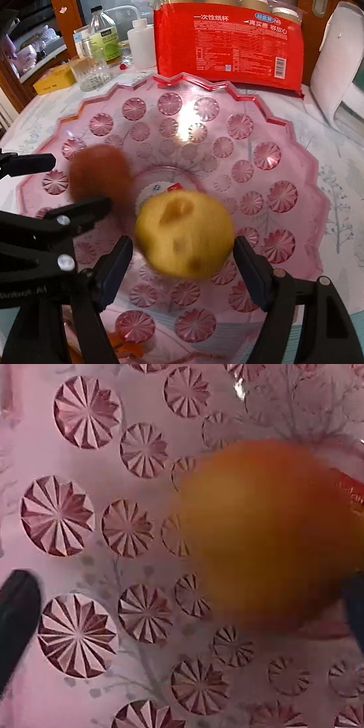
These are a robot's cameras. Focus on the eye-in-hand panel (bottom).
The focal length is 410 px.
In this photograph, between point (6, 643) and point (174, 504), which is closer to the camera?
point (6, 643)

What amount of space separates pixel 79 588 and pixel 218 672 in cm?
6.1

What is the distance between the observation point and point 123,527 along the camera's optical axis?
15.9 cm

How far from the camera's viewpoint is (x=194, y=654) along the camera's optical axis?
0.500 ft

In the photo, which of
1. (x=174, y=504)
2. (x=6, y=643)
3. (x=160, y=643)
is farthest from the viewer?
(x=174, y=504)

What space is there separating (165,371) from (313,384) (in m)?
0.076

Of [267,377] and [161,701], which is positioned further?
[267,377]

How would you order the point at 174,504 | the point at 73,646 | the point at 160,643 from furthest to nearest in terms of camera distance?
1. the point at 174,504
2. the point at 160,643
3. the point at 73,646

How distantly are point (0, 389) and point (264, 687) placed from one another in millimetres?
148

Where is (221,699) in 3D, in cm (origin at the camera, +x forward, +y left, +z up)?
(14.5, -1.4, -5.8)

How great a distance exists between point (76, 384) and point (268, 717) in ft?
0.482

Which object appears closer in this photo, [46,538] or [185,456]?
[46,538]

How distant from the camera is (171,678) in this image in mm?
142

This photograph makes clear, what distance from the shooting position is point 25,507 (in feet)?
0.431

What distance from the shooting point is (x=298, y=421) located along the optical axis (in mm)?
188

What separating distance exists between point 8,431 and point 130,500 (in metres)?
0.056

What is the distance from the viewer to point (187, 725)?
132mm

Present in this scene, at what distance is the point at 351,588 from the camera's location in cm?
10.5

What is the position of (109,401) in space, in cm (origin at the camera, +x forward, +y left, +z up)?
(15.6, 3.0, 5.7)

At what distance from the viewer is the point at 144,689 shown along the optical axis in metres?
0.134

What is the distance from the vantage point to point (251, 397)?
18.4 centimetres

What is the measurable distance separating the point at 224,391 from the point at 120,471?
0.211ft

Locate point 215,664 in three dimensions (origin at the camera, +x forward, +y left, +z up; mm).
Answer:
(153, -13, -46)
